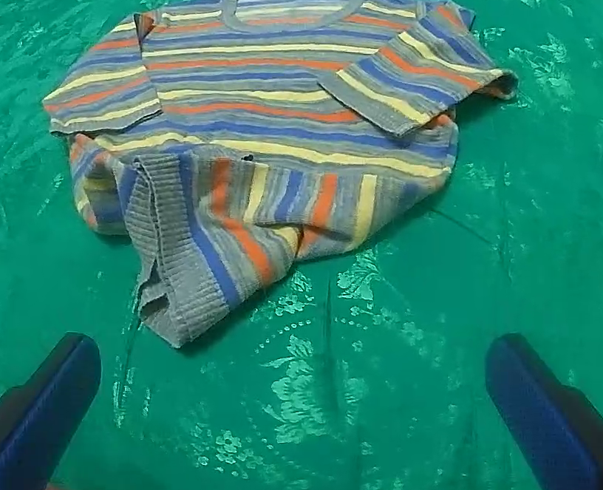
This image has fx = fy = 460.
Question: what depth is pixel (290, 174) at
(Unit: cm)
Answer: About 33.6 cm

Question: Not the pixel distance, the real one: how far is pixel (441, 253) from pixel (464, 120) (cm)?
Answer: About 13.1 cm

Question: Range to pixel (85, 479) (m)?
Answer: About 0.249 m

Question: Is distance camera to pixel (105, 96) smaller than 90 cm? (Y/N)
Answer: Y

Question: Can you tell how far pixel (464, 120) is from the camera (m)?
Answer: About 0.354 m

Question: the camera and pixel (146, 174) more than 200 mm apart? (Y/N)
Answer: Y

